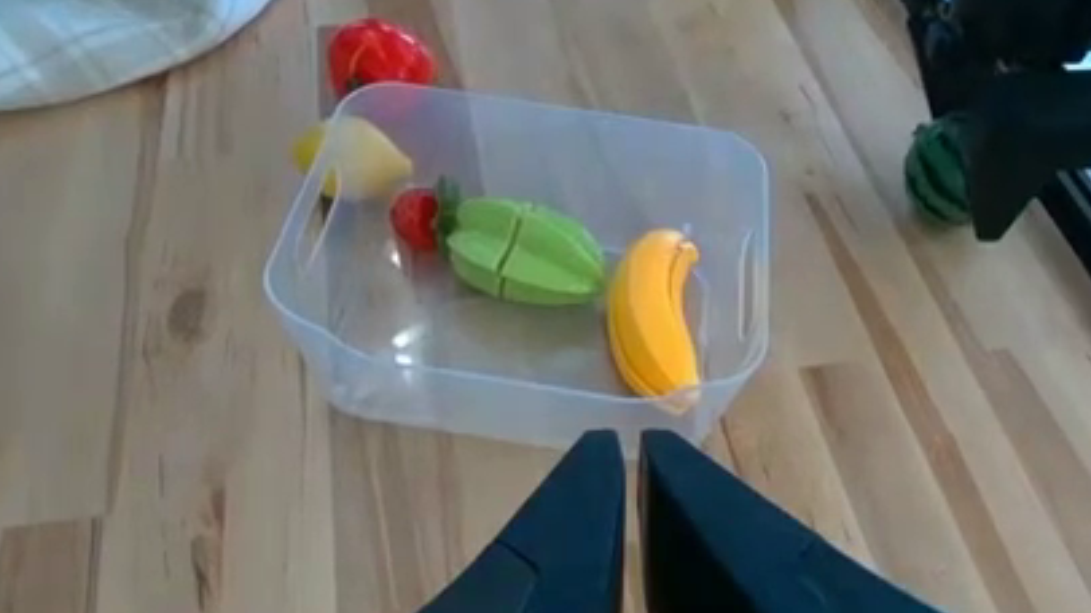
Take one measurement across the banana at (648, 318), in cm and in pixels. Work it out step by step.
True span ≈ 3.6 cm
Endpoints: (608, 319), (686, 318)
Span in the image = sqrt((686 - 608)^2 + (319 - 318)^2) = 78 px
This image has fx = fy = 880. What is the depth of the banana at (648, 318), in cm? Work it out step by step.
Distance = focal length * true span / span in the image = 880 * 3.6 / 78 = 40.6 cm
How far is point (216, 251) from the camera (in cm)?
44.5
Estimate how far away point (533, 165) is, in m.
0.466
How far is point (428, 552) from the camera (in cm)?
36.2
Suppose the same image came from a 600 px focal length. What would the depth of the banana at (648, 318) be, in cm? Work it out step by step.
Distance = focal length * true span / span in the image = 600 * 3.6 / 78 = 27.7 cm
